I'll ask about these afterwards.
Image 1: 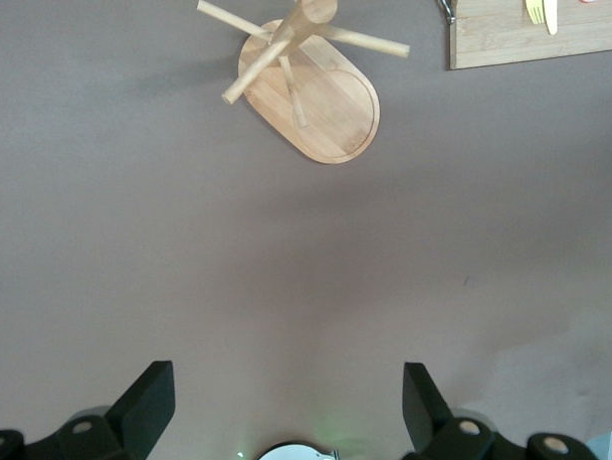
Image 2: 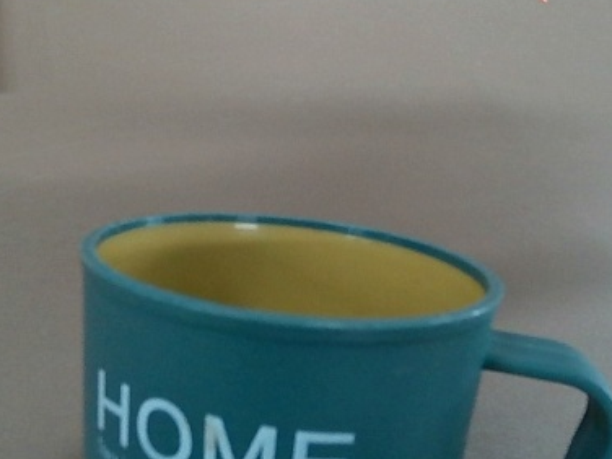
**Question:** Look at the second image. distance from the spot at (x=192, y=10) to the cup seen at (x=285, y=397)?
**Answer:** 33.5 cm

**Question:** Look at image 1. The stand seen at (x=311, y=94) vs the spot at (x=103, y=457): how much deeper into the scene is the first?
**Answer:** 45.4 cm

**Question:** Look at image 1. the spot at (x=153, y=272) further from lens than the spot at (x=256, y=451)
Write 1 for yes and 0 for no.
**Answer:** 0

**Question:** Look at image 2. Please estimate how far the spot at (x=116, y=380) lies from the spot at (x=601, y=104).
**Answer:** 40.1 cm

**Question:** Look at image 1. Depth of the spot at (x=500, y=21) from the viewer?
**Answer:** 56.4 cm

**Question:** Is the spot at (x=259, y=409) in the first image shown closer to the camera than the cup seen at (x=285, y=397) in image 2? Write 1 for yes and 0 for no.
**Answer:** 0

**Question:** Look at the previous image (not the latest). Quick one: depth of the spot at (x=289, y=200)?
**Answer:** 59.2 cm

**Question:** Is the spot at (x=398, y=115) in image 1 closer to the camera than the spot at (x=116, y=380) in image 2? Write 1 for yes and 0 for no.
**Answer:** 0

